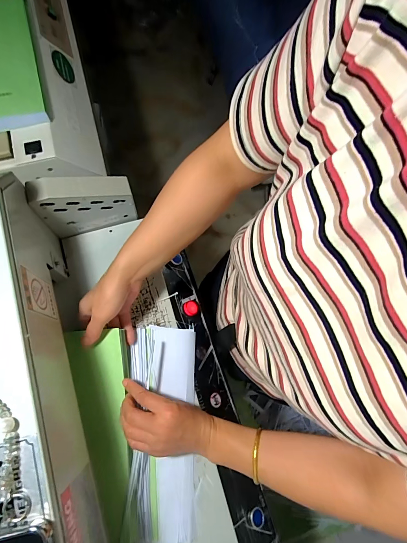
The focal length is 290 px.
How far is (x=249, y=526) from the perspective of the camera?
0.437 metres

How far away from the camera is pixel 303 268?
234 mm

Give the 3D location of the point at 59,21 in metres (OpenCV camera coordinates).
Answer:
(-0.353, -0.597, 0.720)

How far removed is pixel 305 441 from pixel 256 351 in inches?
4.79

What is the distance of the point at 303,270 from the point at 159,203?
0.203 metres

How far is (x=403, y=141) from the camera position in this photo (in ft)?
0.579

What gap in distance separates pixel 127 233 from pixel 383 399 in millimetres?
444

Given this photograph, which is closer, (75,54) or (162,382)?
(162,382)

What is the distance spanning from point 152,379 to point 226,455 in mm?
149

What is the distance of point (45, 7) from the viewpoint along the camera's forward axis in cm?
70.6

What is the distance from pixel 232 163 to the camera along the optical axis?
34.6cm

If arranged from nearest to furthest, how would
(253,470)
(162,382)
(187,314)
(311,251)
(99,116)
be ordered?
(311,251), (253,470), (162,382), (187,314), (99,116)

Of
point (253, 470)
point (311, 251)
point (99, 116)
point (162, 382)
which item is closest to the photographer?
point (311, 251)

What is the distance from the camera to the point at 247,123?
289 millimetres

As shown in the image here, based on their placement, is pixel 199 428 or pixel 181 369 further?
pixel 181 369

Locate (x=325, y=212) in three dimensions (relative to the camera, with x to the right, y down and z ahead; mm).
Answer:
(82, -38, 214)

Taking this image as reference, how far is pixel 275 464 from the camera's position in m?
0.333

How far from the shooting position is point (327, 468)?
0.310 meters

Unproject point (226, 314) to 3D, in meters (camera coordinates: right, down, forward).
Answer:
(0.032, 0.070, 0.451)

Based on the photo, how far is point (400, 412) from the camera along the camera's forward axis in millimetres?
204

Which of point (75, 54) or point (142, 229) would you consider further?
point (75, 54)

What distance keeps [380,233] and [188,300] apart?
0.386 metres

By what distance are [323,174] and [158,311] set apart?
33.9cm
